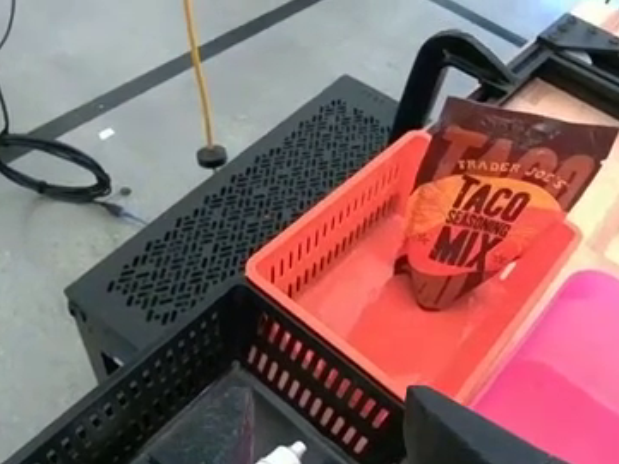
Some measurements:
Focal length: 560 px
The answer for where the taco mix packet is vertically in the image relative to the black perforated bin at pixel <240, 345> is up.
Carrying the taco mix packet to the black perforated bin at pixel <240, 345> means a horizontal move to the left in the frame.
